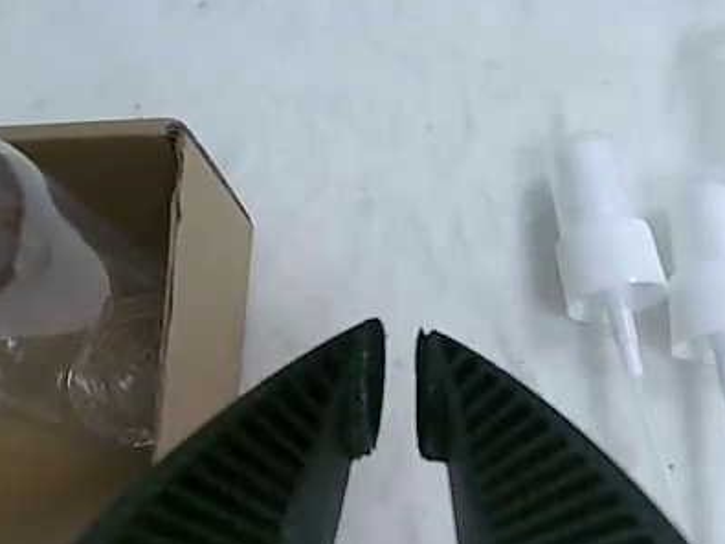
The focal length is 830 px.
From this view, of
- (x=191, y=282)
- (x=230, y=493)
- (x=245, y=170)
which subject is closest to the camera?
(x=230, y=493)

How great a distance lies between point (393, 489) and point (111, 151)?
3.83 inches

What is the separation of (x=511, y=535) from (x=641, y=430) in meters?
0.10

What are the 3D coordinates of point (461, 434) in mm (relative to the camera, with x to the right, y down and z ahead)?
(14, 22, 114)

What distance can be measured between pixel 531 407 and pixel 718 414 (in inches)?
3.48

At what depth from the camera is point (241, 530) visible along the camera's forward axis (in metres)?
0.09

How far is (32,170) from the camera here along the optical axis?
154 millimetres

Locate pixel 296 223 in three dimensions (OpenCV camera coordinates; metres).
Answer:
(-0.017, -0.013, 0.222)

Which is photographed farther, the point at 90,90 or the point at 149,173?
the point at 90,90

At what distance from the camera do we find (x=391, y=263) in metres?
0.21

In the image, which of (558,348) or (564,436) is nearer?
(564,436)

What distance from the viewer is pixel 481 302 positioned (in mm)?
204

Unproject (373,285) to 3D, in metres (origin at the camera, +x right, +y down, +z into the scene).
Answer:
(0.003, 0.003, 0.212)

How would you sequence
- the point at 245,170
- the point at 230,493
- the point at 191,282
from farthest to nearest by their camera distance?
the point at 245,170, the point at 191,282, the point at 230,493

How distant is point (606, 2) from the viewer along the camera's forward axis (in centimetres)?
22.8

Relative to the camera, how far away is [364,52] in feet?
0.78

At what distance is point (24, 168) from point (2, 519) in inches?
3.83

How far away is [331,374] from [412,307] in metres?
0.08

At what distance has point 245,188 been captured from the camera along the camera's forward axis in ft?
0.75

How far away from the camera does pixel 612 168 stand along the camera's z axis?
198 mm

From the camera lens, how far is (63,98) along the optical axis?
252 millimetres

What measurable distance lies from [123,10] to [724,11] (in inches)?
6.91

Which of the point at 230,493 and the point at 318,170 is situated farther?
the point at 318,170
